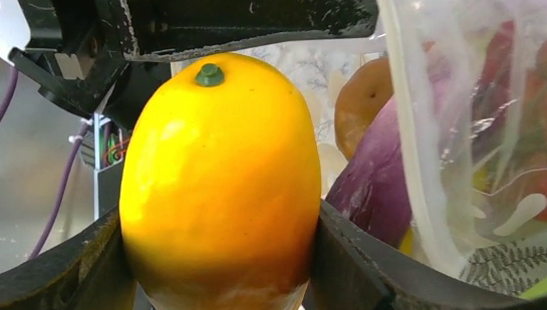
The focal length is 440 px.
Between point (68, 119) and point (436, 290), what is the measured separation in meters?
0.529

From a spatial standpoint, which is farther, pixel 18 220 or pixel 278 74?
pixel 18 220

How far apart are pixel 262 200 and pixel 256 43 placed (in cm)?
7.0

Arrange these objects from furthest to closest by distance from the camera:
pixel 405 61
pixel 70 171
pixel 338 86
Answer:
pixel 70 171 → pixel 338 86 → pixel 405 61

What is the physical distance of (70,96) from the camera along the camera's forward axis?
337mm

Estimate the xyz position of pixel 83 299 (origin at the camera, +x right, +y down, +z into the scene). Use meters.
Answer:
(-0.037, 0.028, 0.081)

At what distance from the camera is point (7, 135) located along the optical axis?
563mm

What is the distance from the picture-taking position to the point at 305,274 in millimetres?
123

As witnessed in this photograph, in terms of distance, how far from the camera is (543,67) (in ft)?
0.729

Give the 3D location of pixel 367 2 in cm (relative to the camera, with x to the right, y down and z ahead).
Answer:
(2.9, -4.7, 13.8)

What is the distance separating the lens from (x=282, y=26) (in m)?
0.145

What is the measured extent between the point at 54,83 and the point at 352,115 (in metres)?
0.231

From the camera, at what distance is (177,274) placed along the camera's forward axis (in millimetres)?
102

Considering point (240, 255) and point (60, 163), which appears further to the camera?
point (60, 163)

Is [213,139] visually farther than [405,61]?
No

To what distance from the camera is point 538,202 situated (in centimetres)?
23.2

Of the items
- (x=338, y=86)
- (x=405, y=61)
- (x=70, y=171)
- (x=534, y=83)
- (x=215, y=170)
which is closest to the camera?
(x=215, y=170)

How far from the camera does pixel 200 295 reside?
10.5cm

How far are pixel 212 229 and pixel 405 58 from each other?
7.0cm

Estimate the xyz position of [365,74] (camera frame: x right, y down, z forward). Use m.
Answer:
(0.063, -0.056, 0.312)

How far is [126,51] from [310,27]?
0.061m

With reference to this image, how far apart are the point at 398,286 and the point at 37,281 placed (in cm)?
6.2

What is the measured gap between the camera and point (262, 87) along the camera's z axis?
0.102 m
